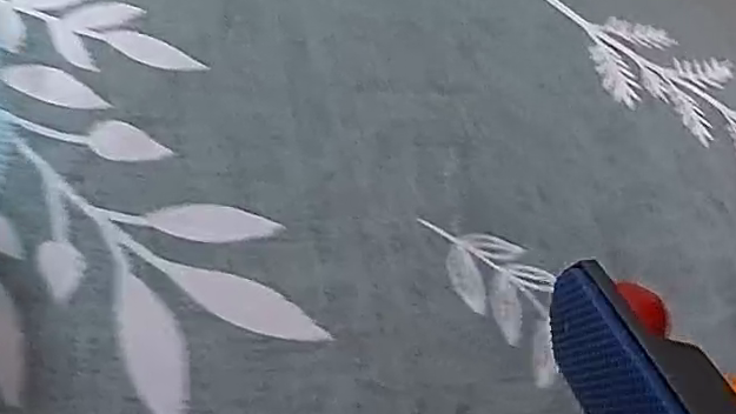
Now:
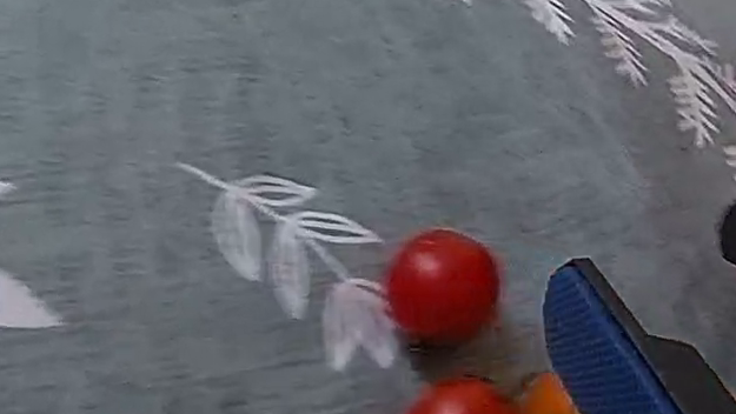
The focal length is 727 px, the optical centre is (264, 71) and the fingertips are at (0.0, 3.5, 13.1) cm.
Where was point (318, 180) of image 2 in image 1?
[525, 241]
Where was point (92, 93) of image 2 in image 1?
[340, 155]
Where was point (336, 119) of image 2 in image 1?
[535, 193]
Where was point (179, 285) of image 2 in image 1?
[423, 314]
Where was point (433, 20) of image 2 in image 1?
[605, 119]
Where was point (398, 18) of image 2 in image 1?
[578, 115]
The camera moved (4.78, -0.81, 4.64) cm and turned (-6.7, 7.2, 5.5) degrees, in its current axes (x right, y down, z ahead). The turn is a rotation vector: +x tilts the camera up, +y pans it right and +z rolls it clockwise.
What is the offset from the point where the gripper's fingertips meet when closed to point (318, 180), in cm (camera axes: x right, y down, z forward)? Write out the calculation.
Match in image 1: (525, 241)
Lens distortion: too large to triangulate
Depth by eye ~ 20.1 cm
Right of the camera = (x - centre x) * depth / focal length = (318 - 264) * 20.1 / 727 = 1.5 cm
Down from the camera = (y - centre y) * depth / focal length = (180 - 71) * 20.1 / 727 = 3.0 cm
Offset = (right, down, depth) - fingertips = (1.5, 3.0, 20.1) - (0.0, 3.5, 13.1) = (1.5, -0.5, 7.0) cm
Is that point where the fingertips would close? no
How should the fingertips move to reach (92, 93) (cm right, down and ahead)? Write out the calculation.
Match in image 1: (340, 155)
Lens distortion: small
Corrected for the turn = (340, 155) rotated by (6.7, -7.2, -5.5) degrees = (252, 66)
Disparity in x = 252 - 92 = 160 px
Pixels from centre = 252 - 264 = -12 px
Depth = (focal length * move right - pixels from centre * move ahead) / disparity = (727 * 4.78 - (-12) * 4.64) / 160 = (3475.06 - (-55.68)) / 160 = 3530.74 / 160 = 22.1 cm
Right of the camera = (x - centre x) * depth / focal length = (92 - 264) * 22.1 / 727 = -5.2 cm
Down from the camera = (y - centre y) * depth / focal length = (93 - 71) * 22.1 / 727 = 0.7 cm
Offset = (right, down, depth) - fingertips = (-5.2, 0.7, 22.1) - (0.0, 3.5, 13.1) = (-5.2, -2.8, 9.0) cm
Is that point where the fingertips would close? no
